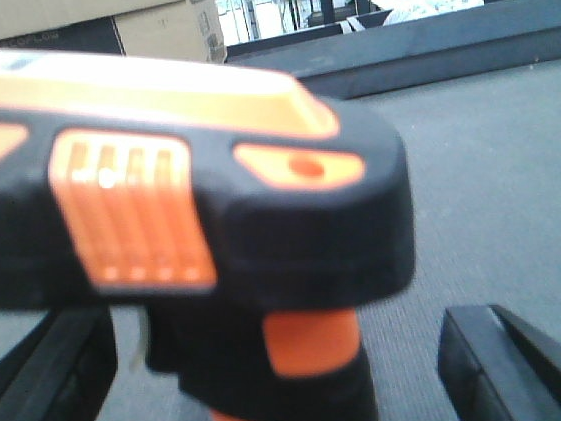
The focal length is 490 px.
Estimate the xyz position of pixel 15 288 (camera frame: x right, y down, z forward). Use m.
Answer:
(-0.043, 0.013, 0.079)

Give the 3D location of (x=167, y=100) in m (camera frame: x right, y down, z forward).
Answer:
(-0.021, -0.020, 0.089)

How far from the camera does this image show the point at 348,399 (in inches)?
4.88

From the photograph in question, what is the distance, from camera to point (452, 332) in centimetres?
11.4

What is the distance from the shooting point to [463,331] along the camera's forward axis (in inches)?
4.25

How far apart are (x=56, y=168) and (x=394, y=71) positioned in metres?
0.640

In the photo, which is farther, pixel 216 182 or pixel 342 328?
pixel 342 328

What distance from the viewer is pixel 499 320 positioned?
10.4 cm

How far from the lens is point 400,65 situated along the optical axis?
0.657 meters

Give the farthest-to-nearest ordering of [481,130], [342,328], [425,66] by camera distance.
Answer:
[425,66], [481,130], [342,328]

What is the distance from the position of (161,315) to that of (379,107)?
555mm

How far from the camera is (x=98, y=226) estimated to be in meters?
0.078

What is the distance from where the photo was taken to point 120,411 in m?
0.239

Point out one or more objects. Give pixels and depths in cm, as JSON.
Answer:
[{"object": "scanner gun", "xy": [182, 220], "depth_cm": 8.0}]

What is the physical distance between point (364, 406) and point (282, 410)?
0.024 m

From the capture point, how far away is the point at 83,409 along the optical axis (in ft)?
0.444

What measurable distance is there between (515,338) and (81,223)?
0.271ft

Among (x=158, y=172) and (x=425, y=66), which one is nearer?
(x=158, y=172)
